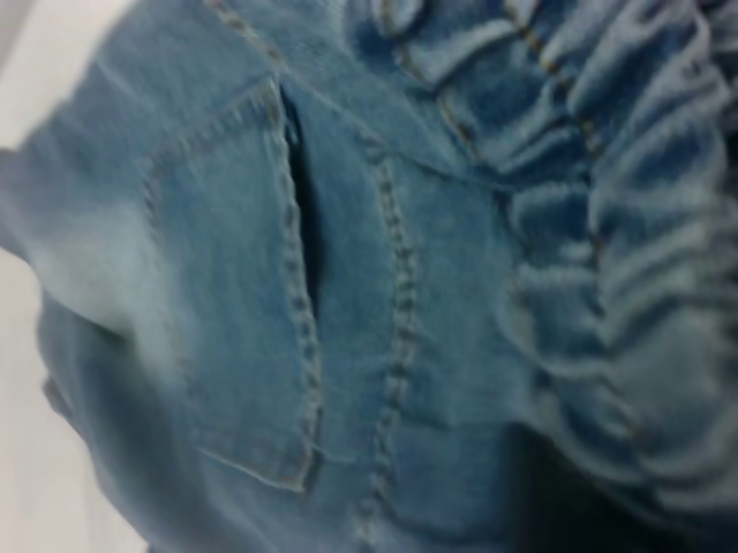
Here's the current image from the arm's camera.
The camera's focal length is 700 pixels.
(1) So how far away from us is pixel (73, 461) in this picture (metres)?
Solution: 0.519
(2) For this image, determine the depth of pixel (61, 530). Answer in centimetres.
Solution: 56.8
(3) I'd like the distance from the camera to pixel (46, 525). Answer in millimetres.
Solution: 606
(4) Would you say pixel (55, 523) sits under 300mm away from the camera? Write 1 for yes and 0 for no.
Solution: 0
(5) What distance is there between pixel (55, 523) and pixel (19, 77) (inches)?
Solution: 13.8
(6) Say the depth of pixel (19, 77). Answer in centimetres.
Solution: 50.5
